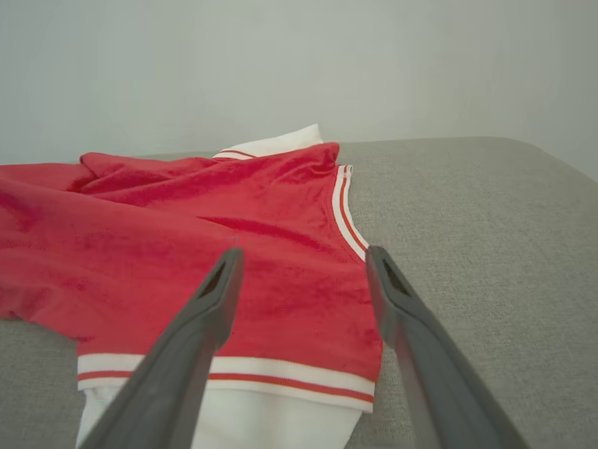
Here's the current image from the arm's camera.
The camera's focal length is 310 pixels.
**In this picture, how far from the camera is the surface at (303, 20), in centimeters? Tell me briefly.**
Relative to the camera, the surface at (303, 20) sits at a depth of 54.4 centimeters.

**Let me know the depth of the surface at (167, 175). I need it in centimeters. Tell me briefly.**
Seen from the camera, the surface at (167, 175) lies at a depth of 31.6 centimeters.

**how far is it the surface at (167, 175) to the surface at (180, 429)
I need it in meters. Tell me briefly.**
distance from the surface at (167, 175) to the surface at (180, 429) is roughly 0.291 meters

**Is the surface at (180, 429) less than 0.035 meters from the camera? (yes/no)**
No

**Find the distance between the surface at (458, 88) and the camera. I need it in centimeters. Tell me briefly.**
The depth of the surface at (458, 88) is 58.0 centimeters.

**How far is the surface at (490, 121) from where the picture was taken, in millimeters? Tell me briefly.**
Seen from the camera, the surface at (490, 121) lies at a depth of 605 millimeters.

